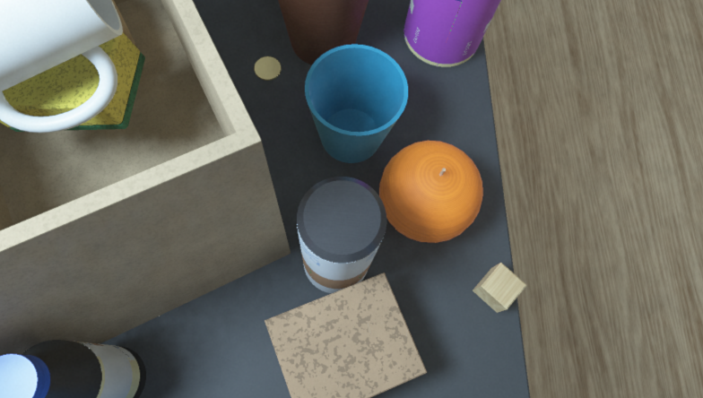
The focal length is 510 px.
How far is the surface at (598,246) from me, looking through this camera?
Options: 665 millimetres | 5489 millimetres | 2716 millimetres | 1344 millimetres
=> 1344 millimetres
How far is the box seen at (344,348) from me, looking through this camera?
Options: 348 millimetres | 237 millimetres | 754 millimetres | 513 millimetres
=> 348 millimetres
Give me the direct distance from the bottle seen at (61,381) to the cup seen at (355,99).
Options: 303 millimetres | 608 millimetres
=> 303 millimetres
